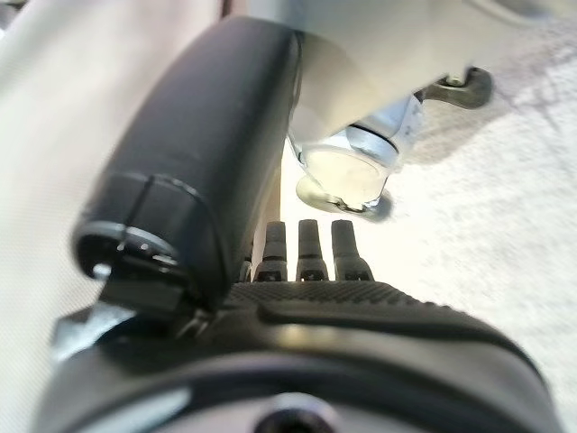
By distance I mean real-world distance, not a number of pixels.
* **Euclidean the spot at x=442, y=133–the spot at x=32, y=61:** 0.67 m
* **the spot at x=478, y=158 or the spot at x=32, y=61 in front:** the spot at x=32, y=61
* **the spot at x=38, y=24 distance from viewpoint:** 0.33 m
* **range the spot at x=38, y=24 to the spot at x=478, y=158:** 0.70 m
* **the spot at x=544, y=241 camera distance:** 0.44 m
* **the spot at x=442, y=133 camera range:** 0.54 m
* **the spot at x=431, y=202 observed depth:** 0.53 m
